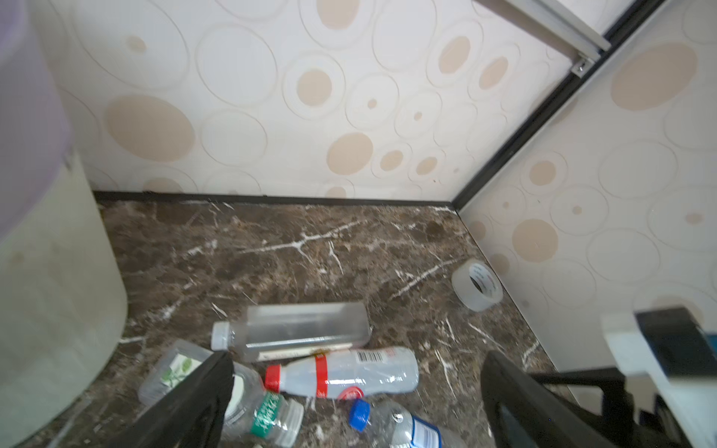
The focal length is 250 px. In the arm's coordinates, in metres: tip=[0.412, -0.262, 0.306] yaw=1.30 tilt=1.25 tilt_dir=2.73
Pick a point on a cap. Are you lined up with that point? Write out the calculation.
Cap: pixel (359, 414)
Spot straight below the gripper: (258, 439)
Offset right in the picture ≈ 0.117 m
Offset up in the picture ≈ 0.025 m
Picture right, in the arm's axes = (cos(yaw), sin(yaw)) = (cos(1.30), sin(1.30)) = (0.267, 0.964)
Picture up, in the arm's axes = (-sin(yaw), cos(yaw)) = (-0.964, 0.267)
Move = offset right · picture right + offset up · picture up = 0.117 · (0.267, 0.964) + 0.025 · (-0.964, 0.267) = (0.007, 0.119) m
New position = tip + move = (0.412, -0.262) + (0.007, 0.119) = (0.419, -0.143) m
Distance to move = √(0.007² + 0.119²) = 0.119 m
Lined up (within 0.02 m)? 0.119 ≥ 0.02, so no
